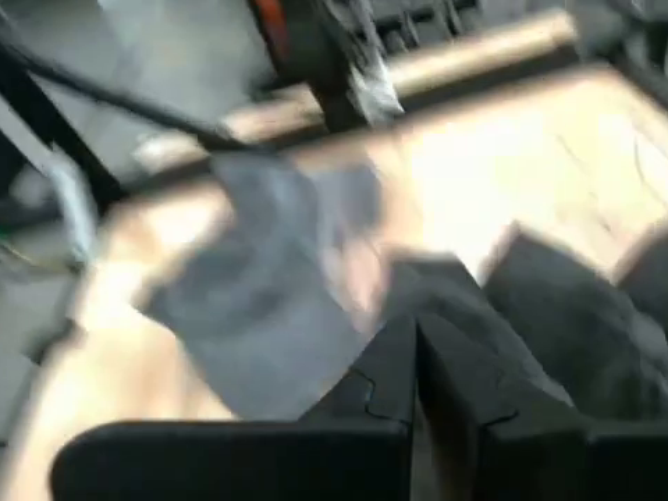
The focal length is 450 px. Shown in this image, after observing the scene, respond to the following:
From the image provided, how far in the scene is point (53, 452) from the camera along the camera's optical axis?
0.422m

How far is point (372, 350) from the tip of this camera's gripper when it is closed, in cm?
2.8

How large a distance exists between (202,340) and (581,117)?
0.489m

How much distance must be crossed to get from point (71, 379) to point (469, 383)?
1.705 feet

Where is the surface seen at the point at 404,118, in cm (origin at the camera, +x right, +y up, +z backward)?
(10.1, 18.8, -63.9)

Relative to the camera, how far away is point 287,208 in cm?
40.6

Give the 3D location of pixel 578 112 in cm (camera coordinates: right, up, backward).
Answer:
(29.8, 16.9, -52.7)

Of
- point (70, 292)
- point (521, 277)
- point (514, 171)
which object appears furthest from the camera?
point (70, 292)

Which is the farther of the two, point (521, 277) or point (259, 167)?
point (259, 167)

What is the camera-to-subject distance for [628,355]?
0.181 m

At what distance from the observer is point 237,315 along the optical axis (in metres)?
0.378

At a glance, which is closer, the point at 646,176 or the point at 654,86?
the point at 646,176

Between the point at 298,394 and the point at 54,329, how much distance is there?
34.8 cm

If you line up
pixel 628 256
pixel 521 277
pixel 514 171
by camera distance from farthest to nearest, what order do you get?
pixel 514 171 → pixel 628 256 → pixel 521 277

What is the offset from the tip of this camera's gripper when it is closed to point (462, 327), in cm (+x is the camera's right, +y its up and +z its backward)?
(3.1, -1.0, -6.1)

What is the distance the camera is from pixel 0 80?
0.563 meters

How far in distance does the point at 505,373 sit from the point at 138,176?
2.418 feet

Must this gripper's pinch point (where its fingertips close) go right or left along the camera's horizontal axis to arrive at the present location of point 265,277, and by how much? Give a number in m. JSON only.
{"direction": "left", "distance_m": 0.075}

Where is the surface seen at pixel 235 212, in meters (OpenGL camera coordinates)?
(-0.092, 0.036, -0.435)

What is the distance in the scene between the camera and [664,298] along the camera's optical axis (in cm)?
22.8

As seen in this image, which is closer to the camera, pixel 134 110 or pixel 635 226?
pixel 635 226

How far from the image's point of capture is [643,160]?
1.441 ft

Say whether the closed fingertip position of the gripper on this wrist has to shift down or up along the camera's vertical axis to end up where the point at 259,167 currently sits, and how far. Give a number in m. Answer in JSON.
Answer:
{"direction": "up", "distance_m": 0.114}

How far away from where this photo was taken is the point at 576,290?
0.198 metres

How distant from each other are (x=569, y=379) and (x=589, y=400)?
0.43 inches

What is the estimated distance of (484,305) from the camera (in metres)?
0.174

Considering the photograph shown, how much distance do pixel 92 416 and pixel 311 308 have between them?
0.240m
